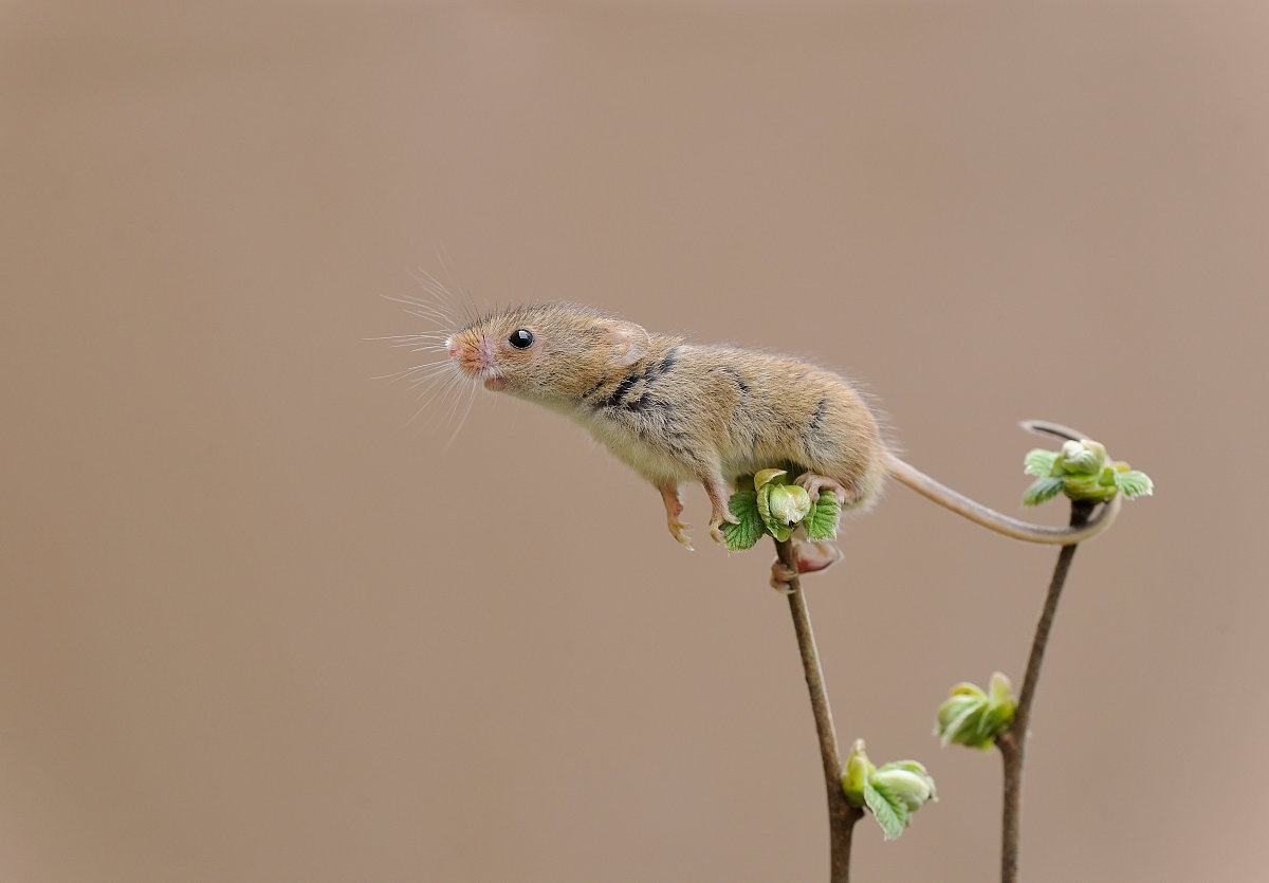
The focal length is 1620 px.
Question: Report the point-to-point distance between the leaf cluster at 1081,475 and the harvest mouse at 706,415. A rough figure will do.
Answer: 0.05 metres

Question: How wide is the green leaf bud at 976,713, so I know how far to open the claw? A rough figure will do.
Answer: 0.01 metres

